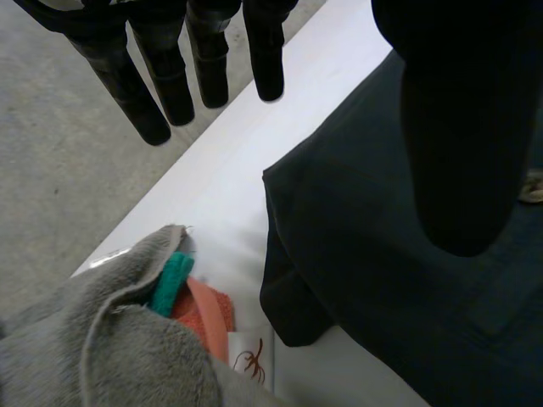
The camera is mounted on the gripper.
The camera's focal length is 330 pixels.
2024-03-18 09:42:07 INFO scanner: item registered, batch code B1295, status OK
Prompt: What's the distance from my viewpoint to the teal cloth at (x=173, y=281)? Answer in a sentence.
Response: Relative to the camera, the teal cloth at (x=173, y=281) sits at a depth of 25.2 cm.

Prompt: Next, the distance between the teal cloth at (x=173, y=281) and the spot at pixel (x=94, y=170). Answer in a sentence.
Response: A string stretched from the teal cloth at (x=173, y=281) to the spot at pixel (x=94, y=170) would measure 35.7 cm.

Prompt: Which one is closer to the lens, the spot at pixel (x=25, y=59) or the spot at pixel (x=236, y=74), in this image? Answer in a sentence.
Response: Out of the spot at pixel (x=25, y=59) and the spot at pixel (x=236, y=74), closest to the camera is the spot at pixel (x=25, y=59).

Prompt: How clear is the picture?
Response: The picture is somewhat soft and grainy, and the dark areas show little detail.

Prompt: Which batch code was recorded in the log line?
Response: The recorded batch code was B1295.

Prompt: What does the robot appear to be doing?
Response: It seems to be handling or sorting cloth items on a table, though the exact step isn't clear.

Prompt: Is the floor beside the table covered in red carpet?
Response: No, the floor is a plain grey surface that looks like concrete.

